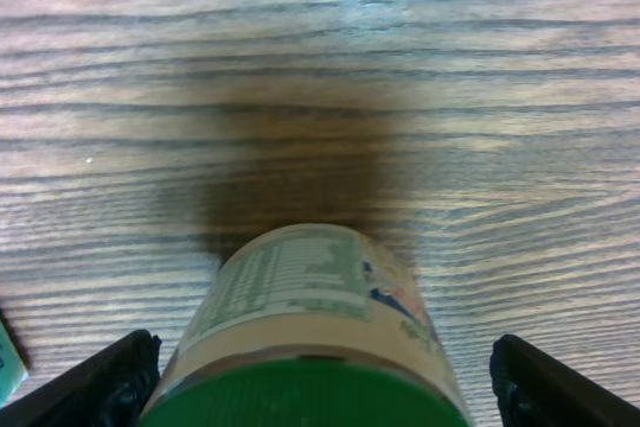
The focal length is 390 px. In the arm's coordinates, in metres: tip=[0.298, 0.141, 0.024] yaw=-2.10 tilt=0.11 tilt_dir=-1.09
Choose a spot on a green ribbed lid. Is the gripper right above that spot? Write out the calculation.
Green ribbed lid: pixel (295, 393)
Going straight down, the gripper lands at: (330, 287)
Error right in the image ≈ -0.008 m
Error up in the image ≈ 0.021 m (measured parallel to the ground, though from here the point appears below the landing spot)
Image right, in the arm's axes = (cos(yaw), sin(yaw)) = (cos(-2.10), sin(-2.10)) = (-0.505, -0.863)
Image up, in the arm's axes = (-sin(yaw), cos(yaw)) = (0.863, -0.505)
Move = error right × image right + error up × image up = -0.008 × (-0.505, -0.863) + 0.021 × (0.863, -0.505) = (0.022, -0.004) m
Goal = tip + move = (0.298, 0.141) + (0.022, -0.004) = (0.320, 0.137) m
Length of the move = √(0.022² + (-0.004)²) = 0.022 m
Lined up (within 0.02 m)? 0.022 ≥ 0.02, so no
